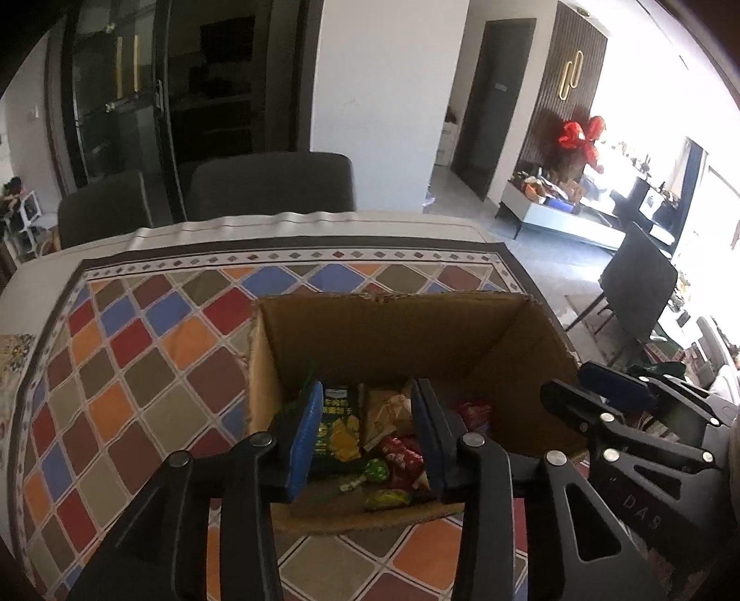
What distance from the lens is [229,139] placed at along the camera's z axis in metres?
2.383

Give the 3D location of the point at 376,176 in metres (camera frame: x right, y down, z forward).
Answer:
(0.045, -0.664, 1.252)

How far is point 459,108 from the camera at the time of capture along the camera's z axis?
260.8 cm

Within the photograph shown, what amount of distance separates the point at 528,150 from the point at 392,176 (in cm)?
157.7

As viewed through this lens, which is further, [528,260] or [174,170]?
[528,260]

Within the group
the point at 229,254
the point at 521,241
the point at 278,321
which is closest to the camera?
the point at 278,321

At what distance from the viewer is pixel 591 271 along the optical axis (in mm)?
2058

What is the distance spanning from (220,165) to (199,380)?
45.6 centimetres

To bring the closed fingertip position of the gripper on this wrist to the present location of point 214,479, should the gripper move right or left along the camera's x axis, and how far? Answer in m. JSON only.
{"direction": "left", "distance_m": 0.042}

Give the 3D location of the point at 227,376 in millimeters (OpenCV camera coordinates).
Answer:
(-163, 72, 299)

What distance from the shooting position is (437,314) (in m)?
0.218

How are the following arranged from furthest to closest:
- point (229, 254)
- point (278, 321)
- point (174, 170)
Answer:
point (174, 170), point (229, 254), point (278, 321)

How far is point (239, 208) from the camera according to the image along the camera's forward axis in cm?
53.5

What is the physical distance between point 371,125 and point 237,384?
119.1 centimetres

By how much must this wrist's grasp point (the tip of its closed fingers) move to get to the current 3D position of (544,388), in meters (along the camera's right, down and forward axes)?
(0.100, 0.006, 0.003)

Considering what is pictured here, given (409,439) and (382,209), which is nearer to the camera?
(409,439)

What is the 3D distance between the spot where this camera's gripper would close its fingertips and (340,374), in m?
0.140

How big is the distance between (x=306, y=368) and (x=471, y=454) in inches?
7.88

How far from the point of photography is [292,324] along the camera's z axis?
0.202 metres

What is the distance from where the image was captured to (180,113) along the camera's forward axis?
1.970 metres

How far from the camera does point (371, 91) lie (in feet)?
3.025

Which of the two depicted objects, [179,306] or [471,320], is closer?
[471,320]

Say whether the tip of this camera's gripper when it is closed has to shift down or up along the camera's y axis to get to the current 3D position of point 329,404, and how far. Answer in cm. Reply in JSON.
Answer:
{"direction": "down", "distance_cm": 5.1}

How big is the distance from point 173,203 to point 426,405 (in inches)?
64.97

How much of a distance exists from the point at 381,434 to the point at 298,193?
50.6 cm

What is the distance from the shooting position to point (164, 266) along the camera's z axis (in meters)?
0.407

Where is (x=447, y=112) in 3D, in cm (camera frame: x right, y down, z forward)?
(99.4, -248.6, 273.9)
